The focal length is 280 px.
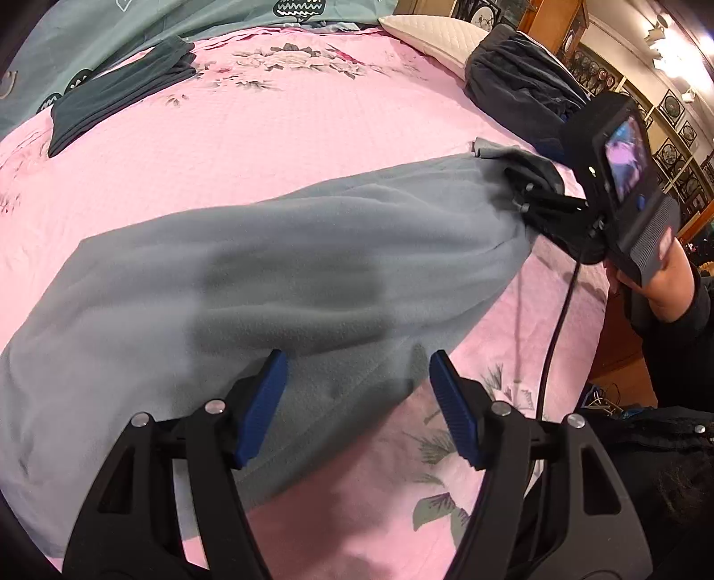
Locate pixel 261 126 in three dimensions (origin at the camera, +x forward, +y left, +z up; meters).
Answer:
(0.221, 0.091, 0.150)

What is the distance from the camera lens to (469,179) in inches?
8.90

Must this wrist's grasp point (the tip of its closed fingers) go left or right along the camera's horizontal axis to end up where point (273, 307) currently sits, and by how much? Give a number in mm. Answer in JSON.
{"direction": "left", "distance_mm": 40}

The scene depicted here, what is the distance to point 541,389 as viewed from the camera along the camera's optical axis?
0.136m

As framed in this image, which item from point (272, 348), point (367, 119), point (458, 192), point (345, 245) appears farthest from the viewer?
point (367, 119)

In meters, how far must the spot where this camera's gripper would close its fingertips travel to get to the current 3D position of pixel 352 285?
0.037

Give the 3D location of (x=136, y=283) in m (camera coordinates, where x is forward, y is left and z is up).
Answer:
(0.116, 0.122, 0.000)

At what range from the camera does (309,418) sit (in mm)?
111

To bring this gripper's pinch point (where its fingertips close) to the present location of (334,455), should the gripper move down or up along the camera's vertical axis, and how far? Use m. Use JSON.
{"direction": "down", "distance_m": 0.042}

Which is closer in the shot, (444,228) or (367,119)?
(444,228)

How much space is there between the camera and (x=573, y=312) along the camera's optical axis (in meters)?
0.177

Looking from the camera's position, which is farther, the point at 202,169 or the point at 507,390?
the point at 202,169

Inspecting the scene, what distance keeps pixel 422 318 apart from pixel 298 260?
7.4 cm

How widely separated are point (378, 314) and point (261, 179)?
0.439 ft

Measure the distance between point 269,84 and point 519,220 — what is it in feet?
1.083

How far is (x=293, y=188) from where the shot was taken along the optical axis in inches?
7.38

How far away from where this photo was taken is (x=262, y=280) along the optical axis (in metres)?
0.138

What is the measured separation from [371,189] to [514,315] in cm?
13.2

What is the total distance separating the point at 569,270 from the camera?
202 millimetres

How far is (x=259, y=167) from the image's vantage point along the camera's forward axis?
7.58 inches

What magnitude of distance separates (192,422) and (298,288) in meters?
0.088

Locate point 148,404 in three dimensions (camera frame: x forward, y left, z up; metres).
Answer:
(0.093, 0.099, -0.058)

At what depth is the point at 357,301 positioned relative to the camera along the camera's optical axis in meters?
0.142

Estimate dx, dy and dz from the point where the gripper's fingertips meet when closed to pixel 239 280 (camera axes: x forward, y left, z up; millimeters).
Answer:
(4, 61, 36)

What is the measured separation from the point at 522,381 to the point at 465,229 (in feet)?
0.365

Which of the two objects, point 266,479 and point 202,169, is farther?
point 202,169

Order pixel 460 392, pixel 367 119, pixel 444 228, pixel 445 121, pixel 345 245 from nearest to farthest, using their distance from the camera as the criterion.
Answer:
pixel 460 392, pixel 345 245, pixel 444 228, pixel 367 119, pixel 445 121
